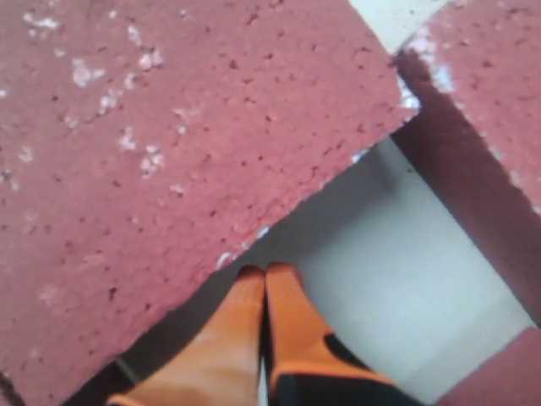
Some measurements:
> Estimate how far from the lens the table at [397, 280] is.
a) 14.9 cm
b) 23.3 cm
a
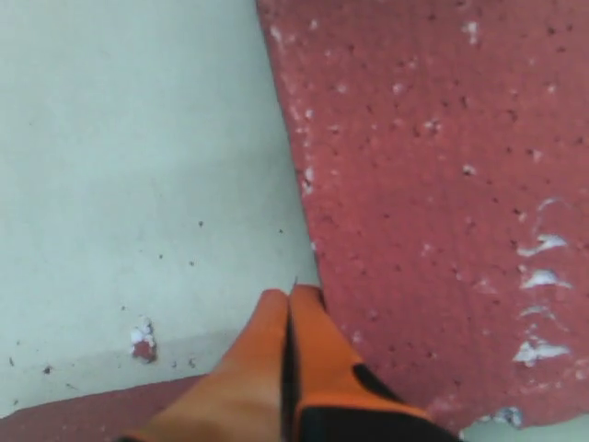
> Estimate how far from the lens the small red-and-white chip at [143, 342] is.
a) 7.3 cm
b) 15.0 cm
b
